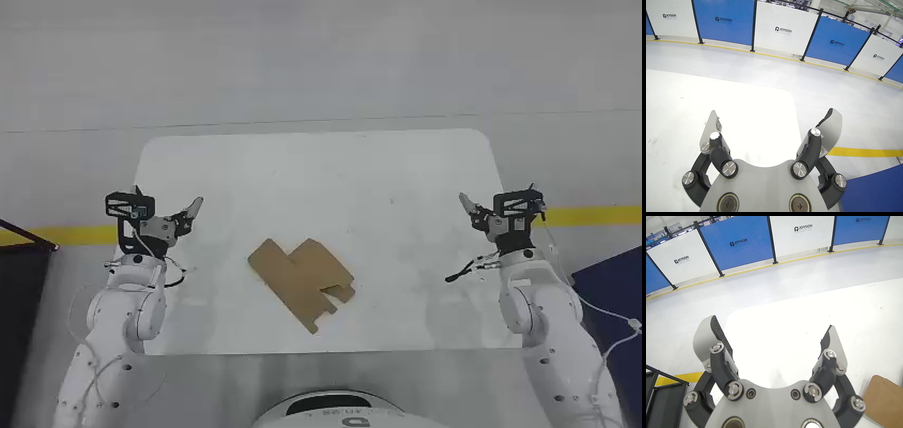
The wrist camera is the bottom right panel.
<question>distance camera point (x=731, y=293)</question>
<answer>1.997 m.</answer>
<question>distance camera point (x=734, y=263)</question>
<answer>2.483 m.</answer>
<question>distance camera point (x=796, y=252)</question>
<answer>2.497 m.</answer>
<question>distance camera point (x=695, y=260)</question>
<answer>2.283 m.</answer>
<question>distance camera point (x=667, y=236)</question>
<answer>2.020 m.</answer>
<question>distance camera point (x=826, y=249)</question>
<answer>2.546 m.</answer>
